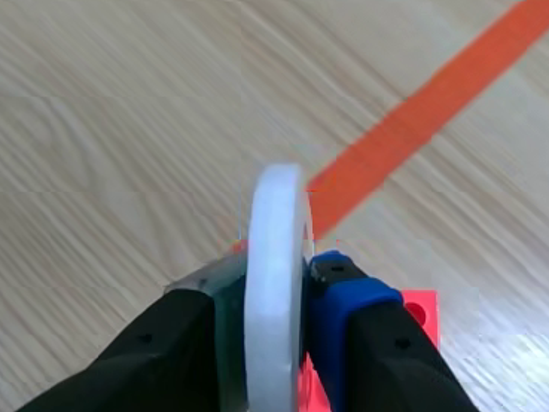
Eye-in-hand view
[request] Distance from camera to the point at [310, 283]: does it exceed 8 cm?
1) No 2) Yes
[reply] 2
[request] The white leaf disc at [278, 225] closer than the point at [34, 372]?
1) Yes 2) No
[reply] 1
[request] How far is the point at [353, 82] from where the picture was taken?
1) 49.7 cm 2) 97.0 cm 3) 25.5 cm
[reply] 3
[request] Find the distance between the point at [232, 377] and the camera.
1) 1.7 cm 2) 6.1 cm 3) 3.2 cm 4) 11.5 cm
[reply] 4
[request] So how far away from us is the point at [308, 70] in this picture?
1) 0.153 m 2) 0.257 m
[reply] 2
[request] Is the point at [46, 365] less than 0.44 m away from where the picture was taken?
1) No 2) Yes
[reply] 2
